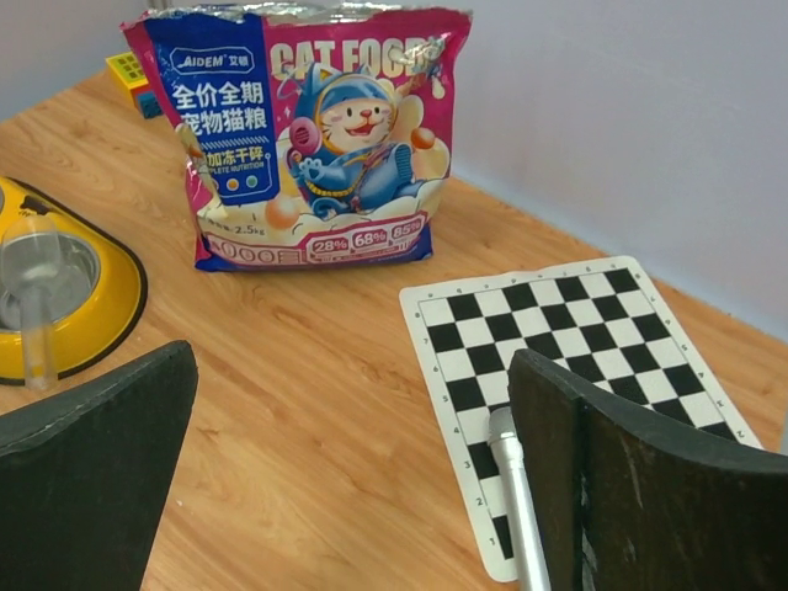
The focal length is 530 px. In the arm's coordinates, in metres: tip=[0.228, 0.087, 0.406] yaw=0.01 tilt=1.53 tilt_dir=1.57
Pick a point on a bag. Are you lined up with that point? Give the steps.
Bag: at (302, 89)
Going straight down, the gripper lands at: (326, 583)
Error right in the image ≈ -0.047 m
Error up in the image ≈ 0.378 m
Image right, in the arm's axes = (cos(yaw), sin(yaw)) = (cos(0.01), sin(0.01)) = (1.000, 0.010)
Image up, in the arm's axes = (-sin(yaw), cos(yaw)) = (-0.010, 1.000)
Move = error right * image right + error up * image up = -0.047 * (1.000, 0.010) + 0.378 * (-0.010, 1.000) = (-0.051, 0.378) m
New position = tip + move = (0.228, 0.087) + (-0.051, 0.378) = (0.177, 0.465) m
Distance to move = sqrt((-0.051)^2 + 0.378^2) = 0.381 m
Lined up (within 0.02 m)? 0.381 >= 0.02, so no
